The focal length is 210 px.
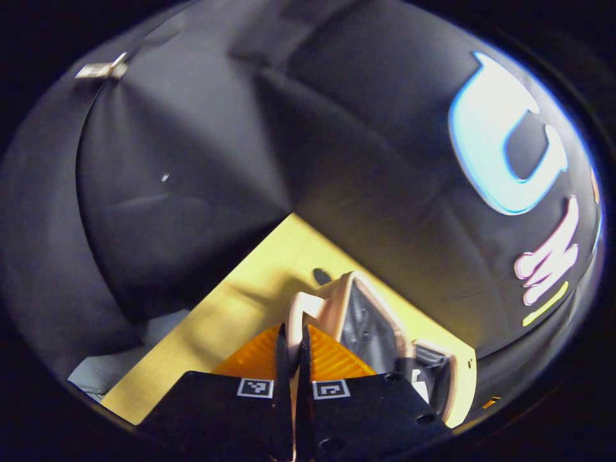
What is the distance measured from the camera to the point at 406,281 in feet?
1.53

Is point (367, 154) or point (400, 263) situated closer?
point (367, 154)

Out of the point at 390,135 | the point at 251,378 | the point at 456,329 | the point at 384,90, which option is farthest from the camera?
the point at 456,329

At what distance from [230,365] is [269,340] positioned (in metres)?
0.04

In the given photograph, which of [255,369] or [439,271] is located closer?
[255,369]

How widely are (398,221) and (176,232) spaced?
46.7 centimetres

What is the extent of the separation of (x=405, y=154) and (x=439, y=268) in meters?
0.29

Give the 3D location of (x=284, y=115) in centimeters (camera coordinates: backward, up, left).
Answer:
(-29.4, 22.2, 3.6)

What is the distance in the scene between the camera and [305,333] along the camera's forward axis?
121 mm

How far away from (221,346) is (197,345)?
3.3 cm

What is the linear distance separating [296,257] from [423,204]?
272mm

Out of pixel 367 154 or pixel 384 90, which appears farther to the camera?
pixel 367 154

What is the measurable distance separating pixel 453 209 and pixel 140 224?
1.978ft

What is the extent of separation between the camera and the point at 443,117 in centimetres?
19.5

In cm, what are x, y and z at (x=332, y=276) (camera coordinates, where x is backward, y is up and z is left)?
(-43.4, -11.3, -5.4)

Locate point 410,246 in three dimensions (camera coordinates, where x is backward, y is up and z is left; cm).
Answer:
(-38.7, -3.4, -21.3)

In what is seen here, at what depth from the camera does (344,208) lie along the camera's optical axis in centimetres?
39.9

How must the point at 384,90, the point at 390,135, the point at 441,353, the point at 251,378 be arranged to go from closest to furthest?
the point at 251,378, the point at 384,90, the point at 390,135, the point at 441,353

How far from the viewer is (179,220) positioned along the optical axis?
39.0 cm

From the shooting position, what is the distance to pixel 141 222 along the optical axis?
1.068ft

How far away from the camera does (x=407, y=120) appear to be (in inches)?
8.97

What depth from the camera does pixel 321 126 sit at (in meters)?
0.29

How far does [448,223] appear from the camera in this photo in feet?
1.02
